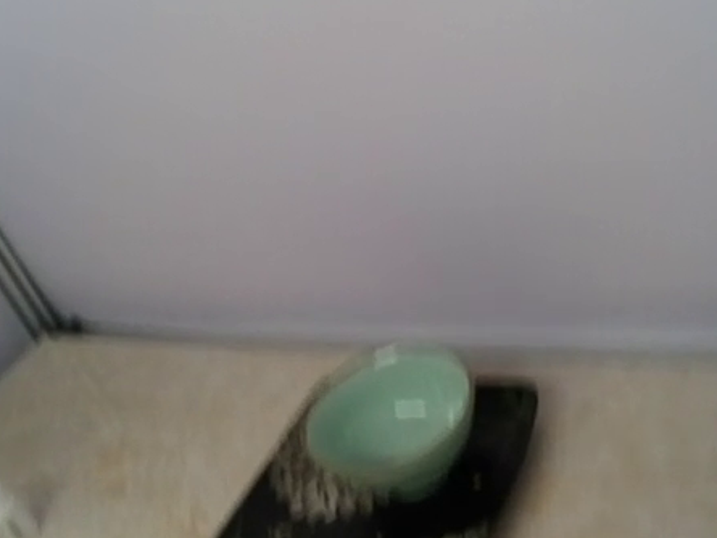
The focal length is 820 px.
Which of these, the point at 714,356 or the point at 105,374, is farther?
the point at 105,374

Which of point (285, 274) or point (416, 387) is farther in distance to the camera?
point (285, 274)

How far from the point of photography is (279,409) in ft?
2.281

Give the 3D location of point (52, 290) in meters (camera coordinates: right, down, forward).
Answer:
(-0.385, 0.026, 1.006)

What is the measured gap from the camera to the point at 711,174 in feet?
1.666

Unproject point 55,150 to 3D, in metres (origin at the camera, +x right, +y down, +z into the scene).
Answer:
(-0.313, -0.122, 0.823)

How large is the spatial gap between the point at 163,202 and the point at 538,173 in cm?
38.6

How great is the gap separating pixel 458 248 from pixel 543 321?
0.301ft

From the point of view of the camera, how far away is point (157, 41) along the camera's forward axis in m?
0.667

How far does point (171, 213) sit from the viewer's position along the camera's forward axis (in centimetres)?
79.5

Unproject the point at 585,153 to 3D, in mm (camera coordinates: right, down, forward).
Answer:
(154, -79, 545)

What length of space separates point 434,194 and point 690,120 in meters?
0.208

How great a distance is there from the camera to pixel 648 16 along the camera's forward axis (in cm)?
46.8

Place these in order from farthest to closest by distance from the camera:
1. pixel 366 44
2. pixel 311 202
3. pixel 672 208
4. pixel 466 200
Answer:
pixel 311 202 > pixel 466 200 > pixel 366 44 > pixel 672 208

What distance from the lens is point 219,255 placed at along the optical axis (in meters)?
0.799

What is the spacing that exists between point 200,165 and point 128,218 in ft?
0.469

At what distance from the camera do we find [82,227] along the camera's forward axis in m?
0.885

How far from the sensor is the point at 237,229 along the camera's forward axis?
76.4 centimetres

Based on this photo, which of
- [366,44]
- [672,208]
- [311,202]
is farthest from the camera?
[311,202]

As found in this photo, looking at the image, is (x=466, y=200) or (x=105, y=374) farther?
(x=105, y=374)

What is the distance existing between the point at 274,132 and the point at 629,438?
0.365 metres

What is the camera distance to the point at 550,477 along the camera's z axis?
520 mm

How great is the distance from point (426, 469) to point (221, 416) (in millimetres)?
278
